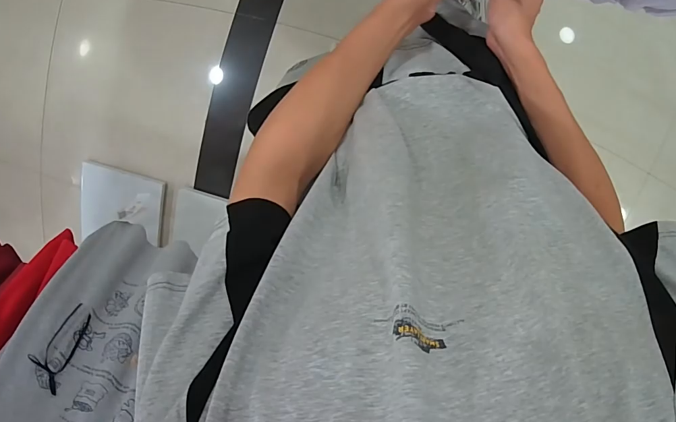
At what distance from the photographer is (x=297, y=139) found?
0.366 m

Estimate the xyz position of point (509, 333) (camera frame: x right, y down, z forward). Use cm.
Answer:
(8.9, 6.4, 19.8)

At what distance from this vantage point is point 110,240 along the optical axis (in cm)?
83.5

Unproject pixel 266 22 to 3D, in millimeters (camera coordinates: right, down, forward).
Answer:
(-258, -629, 1273)

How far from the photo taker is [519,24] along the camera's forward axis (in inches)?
15.99

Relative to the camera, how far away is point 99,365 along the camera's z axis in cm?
58.5

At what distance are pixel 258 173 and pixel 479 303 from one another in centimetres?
21.6

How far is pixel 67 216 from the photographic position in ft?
5.340

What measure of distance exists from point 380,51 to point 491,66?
137 mm

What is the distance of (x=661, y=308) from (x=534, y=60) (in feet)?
1.018

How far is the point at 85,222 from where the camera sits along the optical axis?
5.015 feet

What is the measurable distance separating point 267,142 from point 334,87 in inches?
3.24

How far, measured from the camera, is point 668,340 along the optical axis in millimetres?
179

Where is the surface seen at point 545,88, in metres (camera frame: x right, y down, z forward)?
(0.223, -0.140, 0.402)

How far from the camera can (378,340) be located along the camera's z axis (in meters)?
0.206

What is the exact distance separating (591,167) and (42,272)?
0.931 m

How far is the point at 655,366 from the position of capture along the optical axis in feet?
0.552
